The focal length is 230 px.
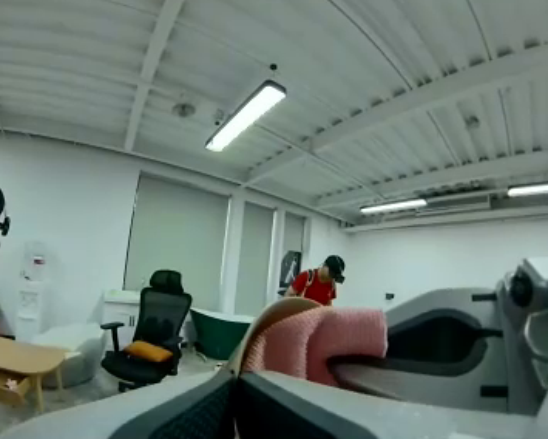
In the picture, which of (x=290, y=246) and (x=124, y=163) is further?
(x=290, y=246)

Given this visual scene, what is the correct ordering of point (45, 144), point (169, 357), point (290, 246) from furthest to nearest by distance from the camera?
point (290, 246) → point (45, 144) → point (169, 357)

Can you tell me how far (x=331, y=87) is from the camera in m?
2.02

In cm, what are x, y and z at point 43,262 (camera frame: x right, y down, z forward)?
(-253.8, 39.1, 181.4)

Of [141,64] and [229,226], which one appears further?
[229,226]

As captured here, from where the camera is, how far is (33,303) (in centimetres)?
161.1

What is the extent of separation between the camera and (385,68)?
1732 millimetres

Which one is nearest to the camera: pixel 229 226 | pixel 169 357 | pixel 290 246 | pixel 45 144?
pixel 169 357

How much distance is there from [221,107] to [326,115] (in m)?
1.07

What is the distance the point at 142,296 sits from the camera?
5.976 ft

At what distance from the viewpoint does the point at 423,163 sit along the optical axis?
3019 mm

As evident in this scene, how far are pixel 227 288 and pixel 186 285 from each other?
0.67 metres

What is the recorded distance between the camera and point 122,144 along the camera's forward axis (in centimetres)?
264.4

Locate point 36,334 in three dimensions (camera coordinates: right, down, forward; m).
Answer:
(-2.525, 1.167, 1.517)

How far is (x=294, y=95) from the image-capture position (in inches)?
84.59

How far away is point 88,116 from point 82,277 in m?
1.98

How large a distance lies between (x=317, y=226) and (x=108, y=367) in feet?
14.82

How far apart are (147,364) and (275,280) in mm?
3003

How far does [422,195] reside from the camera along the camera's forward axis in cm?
396.4

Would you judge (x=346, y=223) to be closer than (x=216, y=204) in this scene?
No

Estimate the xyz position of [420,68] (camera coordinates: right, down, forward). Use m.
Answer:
(1.202, -1.230, 1.646)

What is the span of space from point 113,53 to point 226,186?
8.499ft

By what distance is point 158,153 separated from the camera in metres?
2.95
